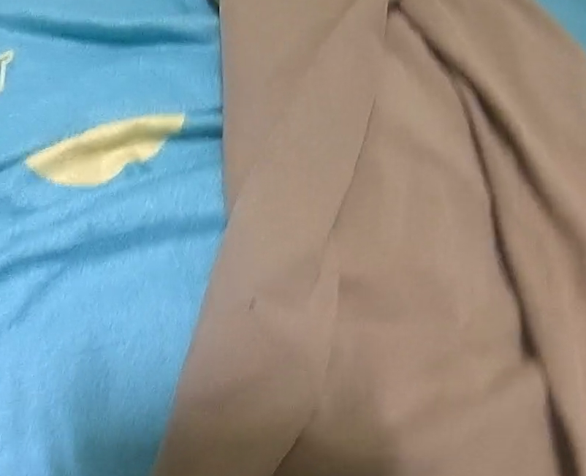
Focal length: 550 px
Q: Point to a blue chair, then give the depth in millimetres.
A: no blue chair in view
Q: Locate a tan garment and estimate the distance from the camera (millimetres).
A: [420, 263], 212 mm
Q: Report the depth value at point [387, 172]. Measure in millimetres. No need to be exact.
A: 224 mm
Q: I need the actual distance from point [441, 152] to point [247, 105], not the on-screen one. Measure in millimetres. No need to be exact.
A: 86 mm
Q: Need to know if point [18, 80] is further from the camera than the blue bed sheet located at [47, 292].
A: yes
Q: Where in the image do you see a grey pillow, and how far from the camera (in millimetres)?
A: not found
